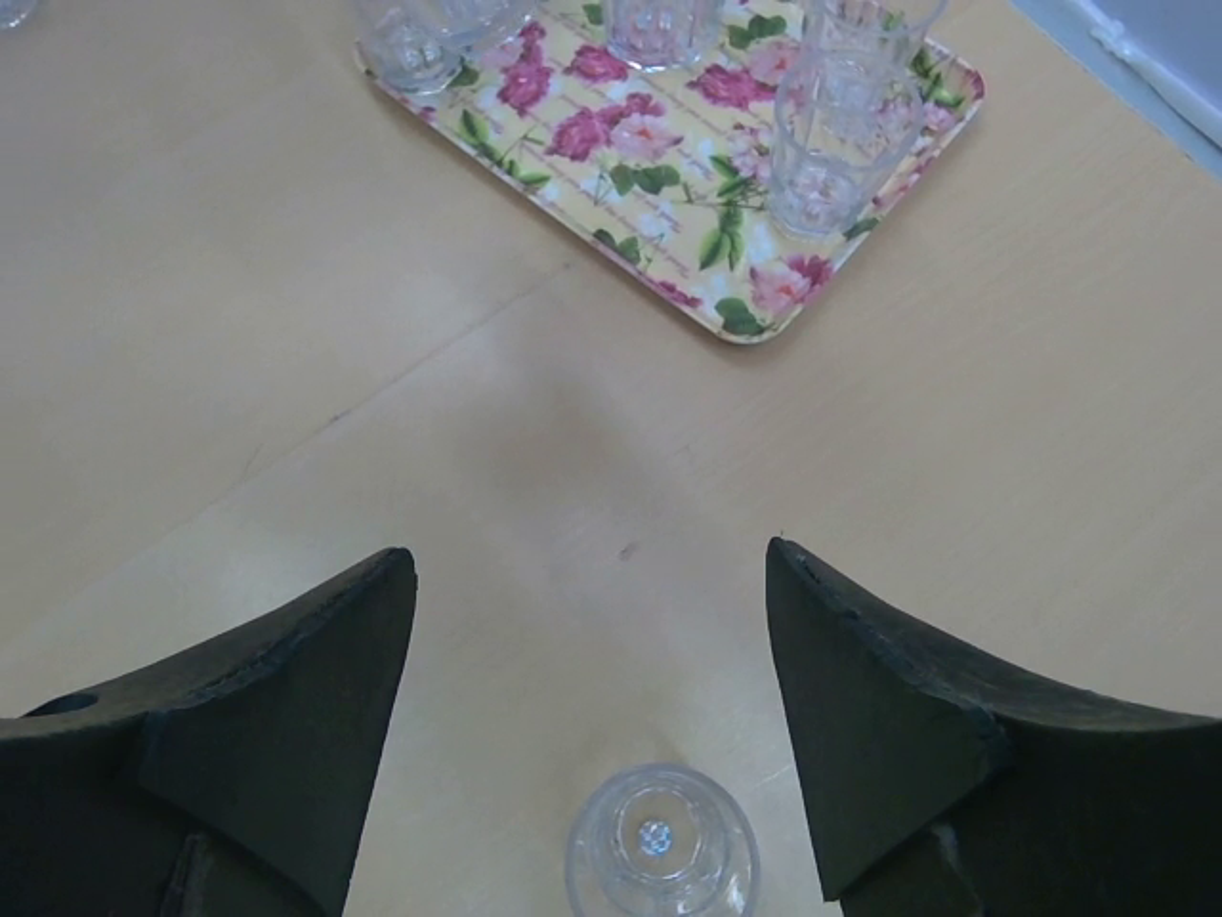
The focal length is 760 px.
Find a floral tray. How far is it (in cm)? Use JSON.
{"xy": [646, 163], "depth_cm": 40.3}
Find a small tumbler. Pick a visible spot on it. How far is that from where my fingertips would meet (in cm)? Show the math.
Where the fingertips would meet: pixel (588, 561), depth ≈ 14.9 cm
Small tumbler: pixel (850, 115), depth ≈ 40.4 cm
Forward = object depth - fingertip depth = 40.4 - 14.9 = 25.5 cm
Right of the fingertips ≈ 13.2 cm
Down from the fingertips ≈ -20.7 cm
Distance = √(forward² + right² + down²) = √(25.5² + 13.2² + (-20.7)²) = 35.4 cm
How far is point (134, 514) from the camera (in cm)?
36.1
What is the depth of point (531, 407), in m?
0.370
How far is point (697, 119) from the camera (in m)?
0.410
